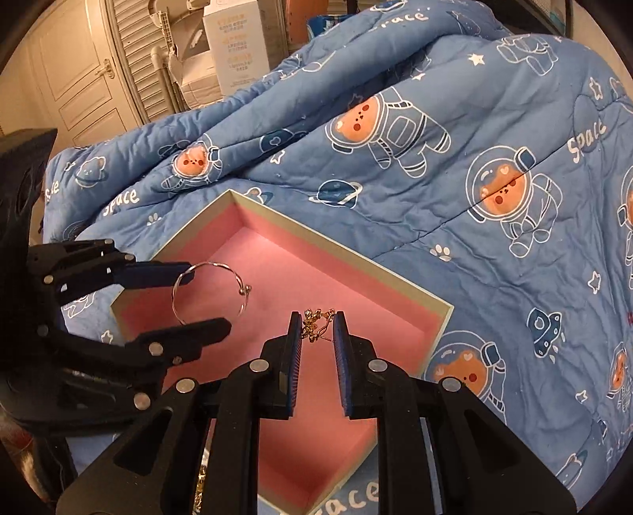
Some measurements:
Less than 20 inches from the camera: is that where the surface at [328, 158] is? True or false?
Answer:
true
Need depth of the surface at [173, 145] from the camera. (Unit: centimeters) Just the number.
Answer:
24.8
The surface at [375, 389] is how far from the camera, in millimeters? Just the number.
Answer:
70
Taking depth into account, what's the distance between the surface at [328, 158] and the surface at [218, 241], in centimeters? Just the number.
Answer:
13.3
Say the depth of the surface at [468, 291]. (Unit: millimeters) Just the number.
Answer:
177
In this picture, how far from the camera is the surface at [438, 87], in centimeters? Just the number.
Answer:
14.0
